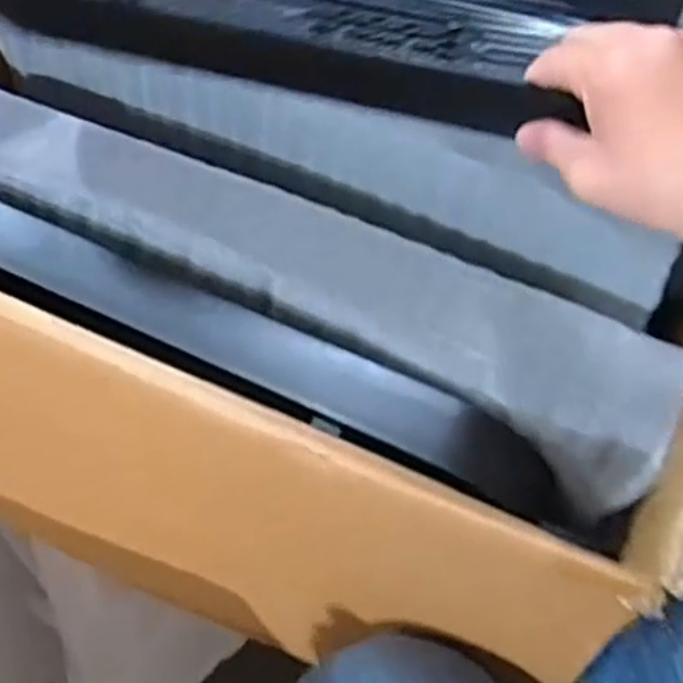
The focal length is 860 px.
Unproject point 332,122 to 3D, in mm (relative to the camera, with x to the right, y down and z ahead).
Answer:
(-6, -136, 520)

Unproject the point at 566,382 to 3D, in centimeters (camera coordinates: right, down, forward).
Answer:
(11.9, 2.0, 46.0)

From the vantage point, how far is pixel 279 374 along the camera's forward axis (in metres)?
0.470

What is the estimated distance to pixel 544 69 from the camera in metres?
0.390

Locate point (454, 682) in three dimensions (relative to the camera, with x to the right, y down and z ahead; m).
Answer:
(0.054, 0.161, 0.424)

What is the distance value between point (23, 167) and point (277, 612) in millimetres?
313

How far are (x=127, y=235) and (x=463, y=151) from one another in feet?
0.682

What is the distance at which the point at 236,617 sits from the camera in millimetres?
561

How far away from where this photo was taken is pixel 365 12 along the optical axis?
0.480 meters

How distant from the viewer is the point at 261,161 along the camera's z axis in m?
0.586

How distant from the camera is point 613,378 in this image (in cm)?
46.2

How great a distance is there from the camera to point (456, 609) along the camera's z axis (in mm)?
438

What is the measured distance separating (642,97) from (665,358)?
167 mm

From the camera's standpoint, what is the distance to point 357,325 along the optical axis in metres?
0.481

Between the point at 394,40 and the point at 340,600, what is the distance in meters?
0.309

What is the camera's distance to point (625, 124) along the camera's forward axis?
35.7cm

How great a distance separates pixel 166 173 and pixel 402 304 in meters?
0.168

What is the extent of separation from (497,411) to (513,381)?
0.060ft

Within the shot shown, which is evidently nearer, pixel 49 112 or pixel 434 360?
pixel 434 360
